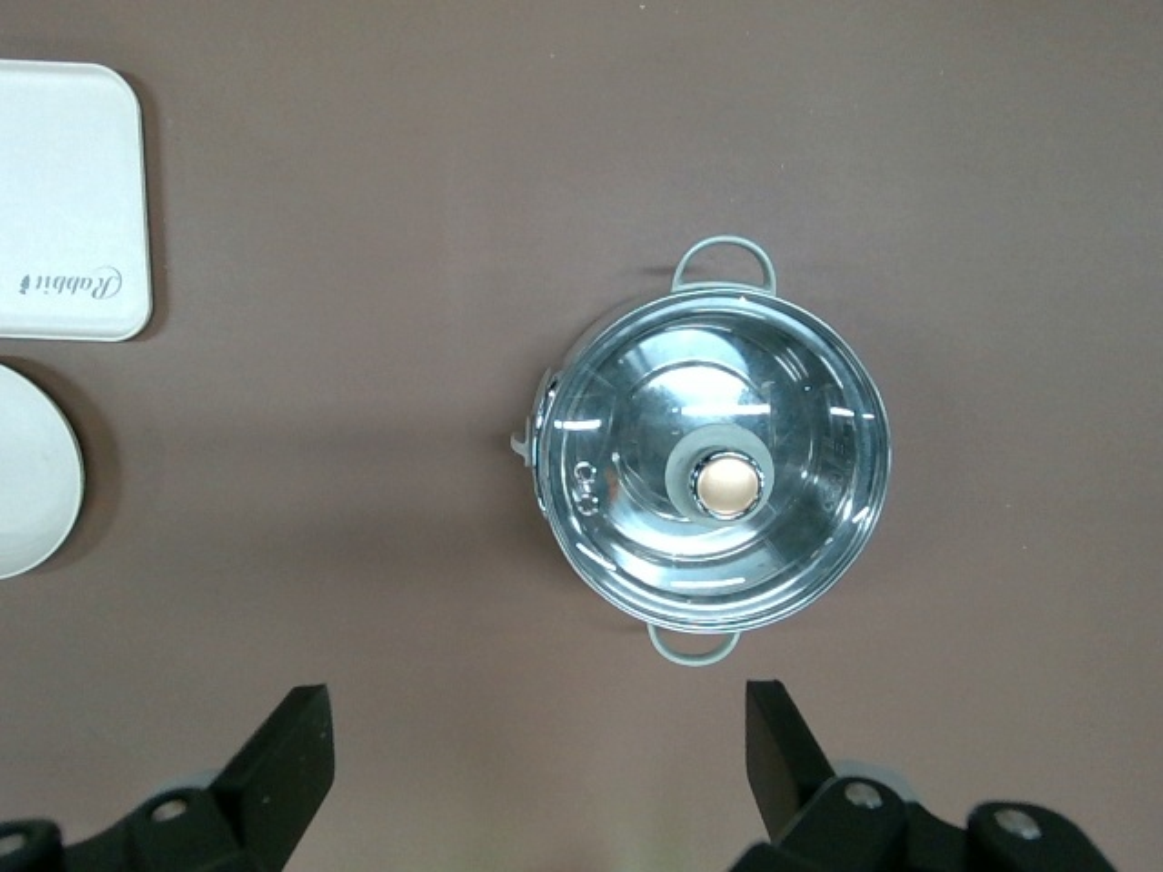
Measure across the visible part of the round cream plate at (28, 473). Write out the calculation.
True span: about 14.9 cm
Edge pixels: (42, 391), (42, 562)
Span in pixels = 562 - 391 = 171 px
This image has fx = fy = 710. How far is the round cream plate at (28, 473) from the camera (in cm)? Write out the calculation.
Depth = focal length * true span / span in pixels = 710 * 14.9 / 171 = 61.9 cm
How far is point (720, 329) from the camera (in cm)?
51.5
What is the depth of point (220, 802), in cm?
11.2
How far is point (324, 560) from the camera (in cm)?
63.0
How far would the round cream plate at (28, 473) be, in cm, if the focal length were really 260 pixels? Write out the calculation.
Depth = focal length * true span / span in pixels = 260 * 14.9 / 171 = 22.7 cm
